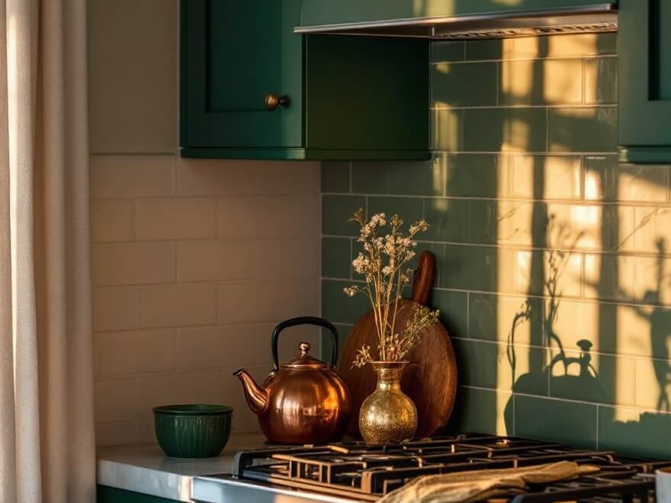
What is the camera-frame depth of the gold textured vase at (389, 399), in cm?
323.8
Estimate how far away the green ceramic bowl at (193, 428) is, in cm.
333.6
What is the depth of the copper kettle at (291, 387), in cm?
329.9
